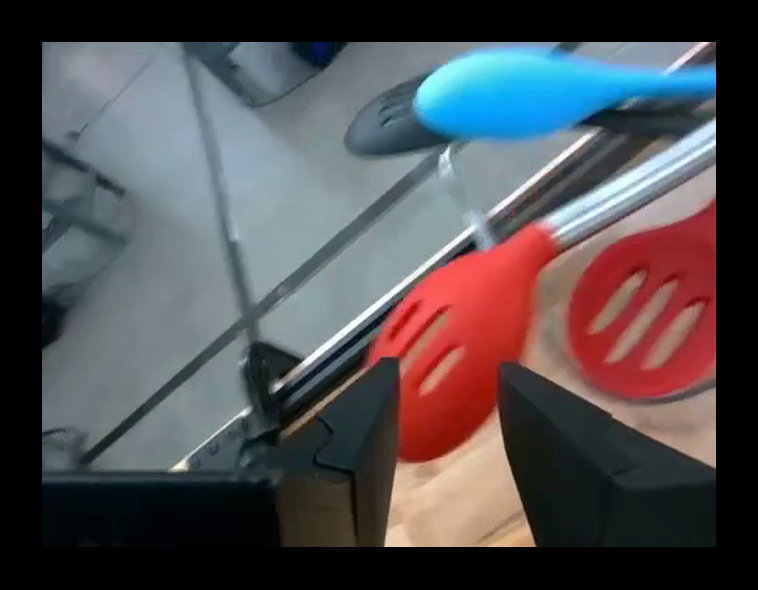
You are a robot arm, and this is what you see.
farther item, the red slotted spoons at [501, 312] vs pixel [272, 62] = pixel [272, 62]
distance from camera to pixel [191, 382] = 1.82 metres
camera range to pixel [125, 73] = 3.70 metres
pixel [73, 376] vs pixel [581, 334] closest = pixel [581, 334]
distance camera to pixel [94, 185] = 2.85 metres
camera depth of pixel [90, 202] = 2.78 metres
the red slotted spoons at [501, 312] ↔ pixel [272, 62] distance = 2.74 metres
